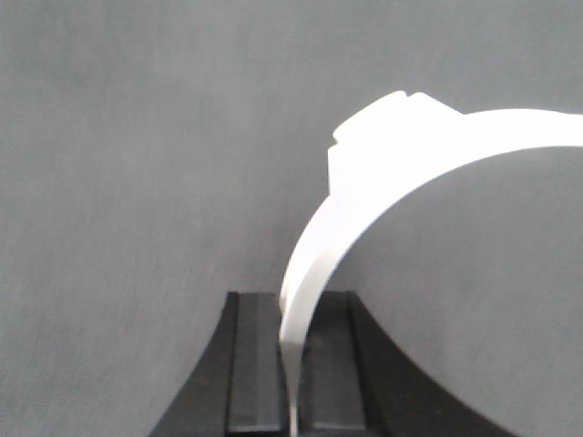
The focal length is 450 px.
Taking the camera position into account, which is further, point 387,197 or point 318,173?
point 318,173

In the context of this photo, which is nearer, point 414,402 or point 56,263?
point 414,402

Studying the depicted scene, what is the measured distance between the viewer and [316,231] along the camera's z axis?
0.104 meters

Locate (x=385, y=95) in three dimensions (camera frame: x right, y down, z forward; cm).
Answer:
(8.5, -9.7, 40.4)

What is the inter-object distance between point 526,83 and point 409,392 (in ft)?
1.315

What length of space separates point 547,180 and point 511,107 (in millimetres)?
74

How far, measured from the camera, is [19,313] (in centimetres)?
32.3

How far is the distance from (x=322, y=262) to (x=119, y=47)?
0.440 metres

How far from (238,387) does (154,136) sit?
1.140 ft

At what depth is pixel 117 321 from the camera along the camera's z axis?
0.316 metres

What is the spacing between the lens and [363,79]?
1.364 ft

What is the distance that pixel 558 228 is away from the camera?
1.096 ft

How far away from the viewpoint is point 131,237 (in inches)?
13.77

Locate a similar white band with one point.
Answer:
[382, 164]

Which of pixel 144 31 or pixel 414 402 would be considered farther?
pixel 144 31

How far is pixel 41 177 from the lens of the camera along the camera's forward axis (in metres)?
0.385

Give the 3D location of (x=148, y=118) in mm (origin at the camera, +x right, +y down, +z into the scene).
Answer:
(-129, -77, 410)

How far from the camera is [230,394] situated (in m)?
0.081
